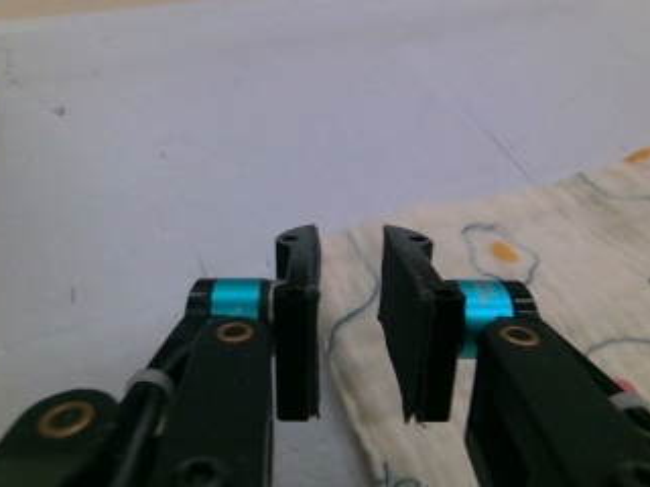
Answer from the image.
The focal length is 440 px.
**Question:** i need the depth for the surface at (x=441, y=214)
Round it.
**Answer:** 7 inches from the camera.

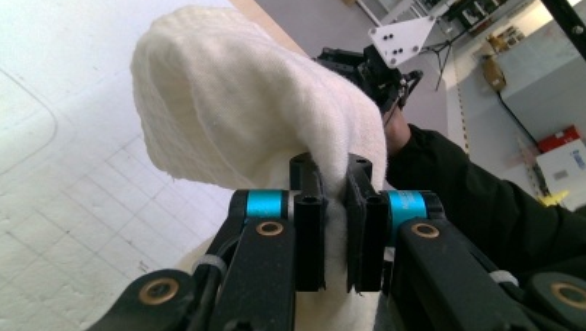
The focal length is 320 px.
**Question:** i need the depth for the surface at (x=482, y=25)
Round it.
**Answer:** 204 inches from the camera.

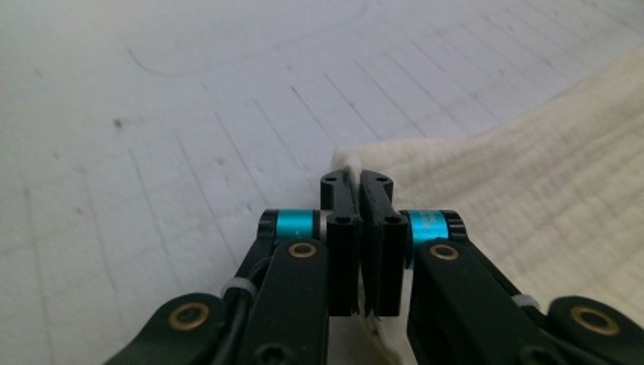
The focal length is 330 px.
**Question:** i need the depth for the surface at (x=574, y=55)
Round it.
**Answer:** 8 inches from the camera.

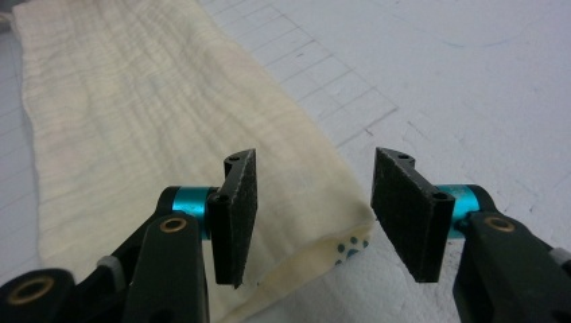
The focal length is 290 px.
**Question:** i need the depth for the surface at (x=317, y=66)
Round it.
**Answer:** 7 inches from the camera.

